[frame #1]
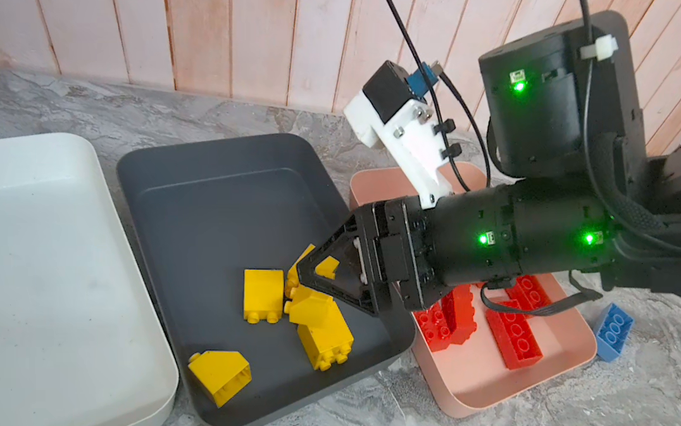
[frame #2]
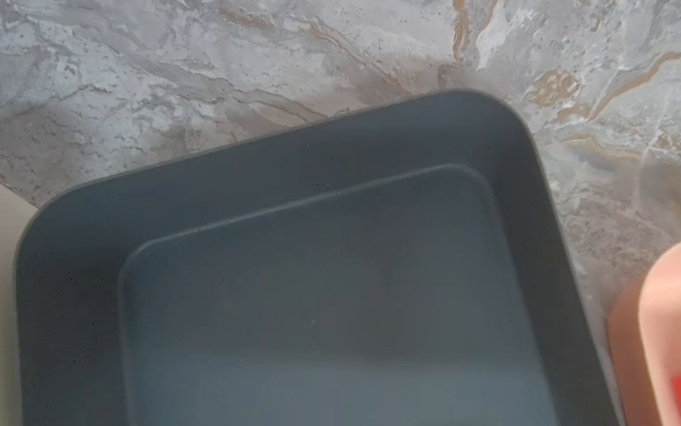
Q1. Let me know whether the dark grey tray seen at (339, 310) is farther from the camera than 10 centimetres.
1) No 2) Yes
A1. 2) Yes

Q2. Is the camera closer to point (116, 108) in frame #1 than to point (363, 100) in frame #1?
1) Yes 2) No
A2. 2) No

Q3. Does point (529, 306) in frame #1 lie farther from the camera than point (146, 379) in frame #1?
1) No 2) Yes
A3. 2) Yes

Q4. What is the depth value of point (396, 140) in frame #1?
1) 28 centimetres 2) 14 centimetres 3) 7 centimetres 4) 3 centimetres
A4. 1) 28 centimetres

